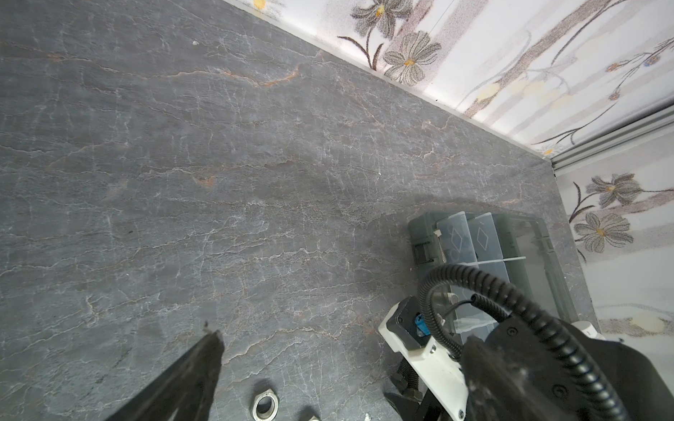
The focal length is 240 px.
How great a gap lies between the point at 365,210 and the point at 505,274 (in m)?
0.221

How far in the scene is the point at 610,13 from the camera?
39.3 cm

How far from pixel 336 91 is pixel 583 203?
0.742m

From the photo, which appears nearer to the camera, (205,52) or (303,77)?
(205,52)

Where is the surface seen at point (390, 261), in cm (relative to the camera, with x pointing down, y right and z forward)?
(6.7, 7.5, 33.8)

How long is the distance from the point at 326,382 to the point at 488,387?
0.229 meters

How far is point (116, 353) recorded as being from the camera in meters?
0.198

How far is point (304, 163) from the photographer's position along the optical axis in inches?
12.78

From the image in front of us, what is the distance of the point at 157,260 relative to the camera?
0.227 metres

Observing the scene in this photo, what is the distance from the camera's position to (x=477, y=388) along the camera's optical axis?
0.263 ft

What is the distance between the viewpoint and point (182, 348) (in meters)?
0.217

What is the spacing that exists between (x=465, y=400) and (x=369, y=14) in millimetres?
494

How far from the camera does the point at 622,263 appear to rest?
57.2cm

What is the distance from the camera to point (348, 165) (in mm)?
356

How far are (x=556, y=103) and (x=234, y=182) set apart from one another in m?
0.711

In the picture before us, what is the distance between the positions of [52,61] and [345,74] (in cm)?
35.0

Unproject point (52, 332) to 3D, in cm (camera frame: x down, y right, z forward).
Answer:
(8.7, -21.8, 18.7)

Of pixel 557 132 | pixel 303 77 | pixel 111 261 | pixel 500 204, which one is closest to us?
pixel 111 261

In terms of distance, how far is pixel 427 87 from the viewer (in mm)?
514

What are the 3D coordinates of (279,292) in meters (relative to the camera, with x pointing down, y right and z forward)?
(0.084, -0.062, 0.265)

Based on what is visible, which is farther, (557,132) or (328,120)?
(557,132)

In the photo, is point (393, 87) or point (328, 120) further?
point (393, 87)

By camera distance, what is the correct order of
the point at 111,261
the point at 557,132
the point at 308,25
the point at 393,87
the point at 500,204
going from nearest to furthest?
the point at 111,261
the point at 308,25
the point at 393,87
the point at 500,204
the point at 557,132
